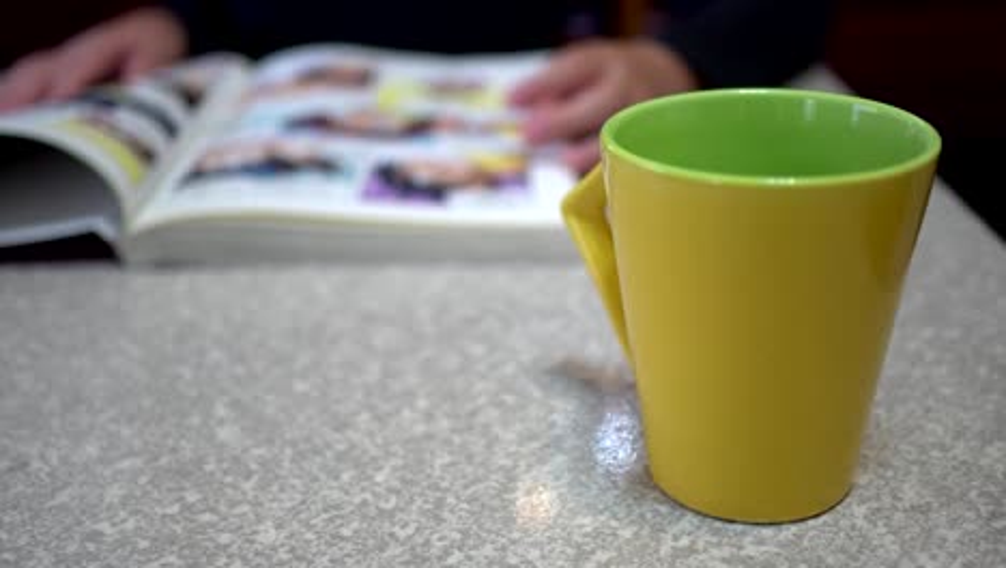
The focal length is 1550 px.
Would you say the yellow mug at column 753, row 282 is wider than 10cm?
No.
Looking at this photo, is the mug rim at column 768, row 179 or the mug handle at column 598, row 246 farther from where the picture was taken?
The mug handle.
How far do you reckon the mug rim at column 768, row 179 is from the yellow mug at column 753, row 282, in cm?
Approx. 2.8cm.
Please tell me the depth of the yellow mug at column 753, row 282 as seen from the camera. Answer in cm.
Approx. 38.6cm.
